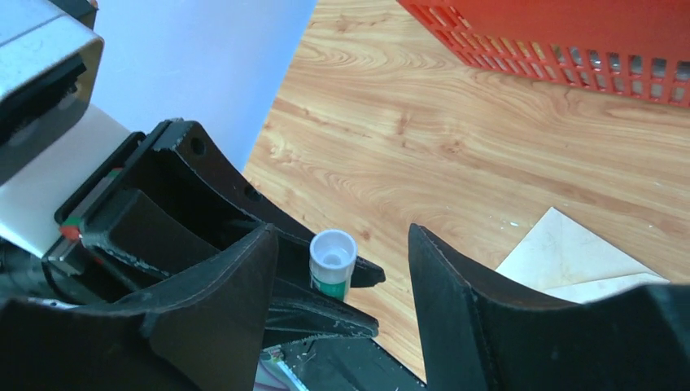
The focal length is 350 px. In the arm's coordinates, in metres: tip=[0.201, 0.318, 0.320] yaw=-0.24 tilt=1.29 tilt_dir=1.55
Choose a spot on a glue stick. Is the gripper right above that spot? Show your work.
Glue stick: pixel (334, 244)
Spot straight below the gripper: (327, 235)
Error right in the picture: about 0.003 m
Error up in the picture: about -0.004 m
Picture right, in the arm's axes = (cos(yaw), sin(yaw)) = (cos(-0.24), sin(-0.24)) = (0.971, -0.238)
Picture up, in the arm's axes = (-sin(yaw), cos(yaw)) = (0.238, 0.971)
Move = error right * picture right + error up * picture up = 0.003 * (0.971, -0.238) + (-0.004) * (0.238, 0.971) = (0.002, -0.005) m
Target = tip + move = (0.201, 0.318) + (0.002, -0.005) = (0.203, 0.313) m
Length of the move = sqrt(0.002^2 + (-0.005)^2) = 0.005 m
Lined up (within 0.02 m)? 0.005 < 0.02, so yes
